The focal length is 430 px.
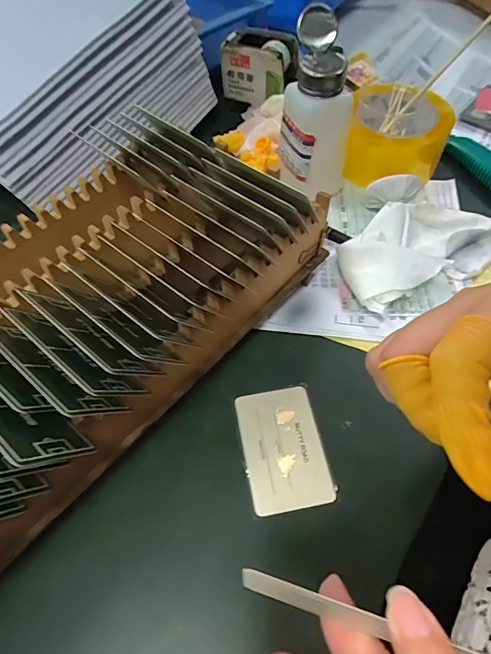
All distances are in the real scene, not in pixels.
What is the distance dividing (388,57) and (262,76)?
0.549 feet

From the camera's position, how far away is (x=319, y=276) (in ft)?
1.271

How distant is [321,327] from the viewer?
35.4 cm

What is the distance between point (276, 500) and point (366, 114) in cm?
39.0

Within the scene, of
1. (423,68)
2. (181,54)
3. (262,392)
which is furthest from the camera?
(423,68)

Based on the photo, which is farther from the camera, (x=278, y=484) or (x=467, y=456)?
(x=278, y=484)

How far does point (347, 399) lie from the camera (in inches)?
12.59

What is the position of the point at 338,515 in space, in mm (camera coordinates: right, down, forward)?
(60, 121, 273)

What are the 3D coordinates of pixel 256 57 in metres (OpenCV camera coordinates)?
(0.012, -0.295, 0.465)

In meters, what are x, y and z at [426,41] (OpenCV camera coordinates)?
(0.252, -0.397, 0.591)

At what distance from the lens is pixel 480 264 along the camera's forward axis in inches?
15.49

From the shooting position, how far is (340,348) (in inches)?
13.60

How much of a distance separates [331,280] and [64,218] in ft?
0.758

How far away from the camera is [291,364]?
0.338 metres

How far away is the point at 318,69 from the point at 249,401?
275 mm

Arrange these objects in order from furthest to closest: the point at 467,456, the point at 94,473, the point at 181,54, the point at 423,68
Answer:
the point at 423,68
the point at 181,54
the point at 94,473
the point at 467,456

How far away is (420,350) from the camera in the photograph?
0.545 ft

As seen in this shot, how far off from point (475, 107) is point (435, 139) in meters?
0.161

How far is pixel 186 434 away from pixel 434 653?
21.7cm

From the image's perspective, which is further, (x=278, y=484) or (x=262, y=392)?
(x=262, y=392)

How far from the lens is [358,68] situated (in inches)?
21.42

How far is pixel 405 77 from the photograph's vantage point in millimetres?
537

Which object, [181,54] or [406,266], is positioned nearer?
[406,266]
